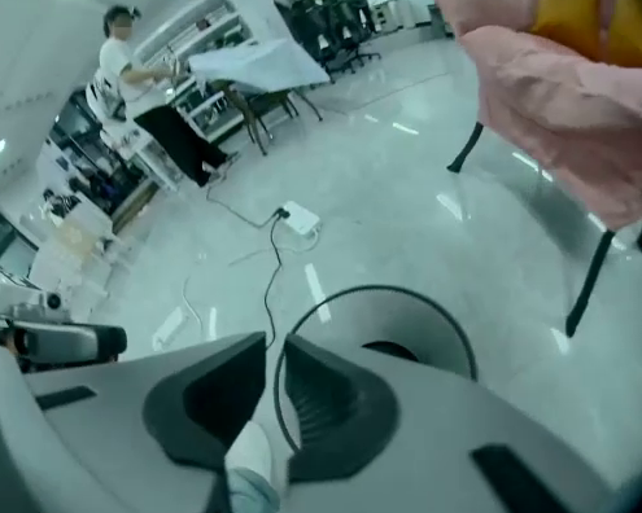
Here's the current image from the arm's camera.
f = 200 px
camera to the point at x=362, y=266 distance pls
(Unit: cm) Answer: 57.6 centimetres.
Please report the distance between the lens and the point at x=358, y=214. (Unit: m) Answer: 0.689 metres.
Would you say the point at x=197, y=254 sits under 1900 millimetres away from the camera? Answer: Yes.
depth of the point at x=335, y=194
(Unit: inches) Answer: 31.1 inches.
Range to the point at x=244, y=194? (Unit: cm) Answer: 109.2 centimetres.
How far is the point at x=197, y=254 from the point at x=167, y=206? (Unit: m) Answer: 1.443 metres.
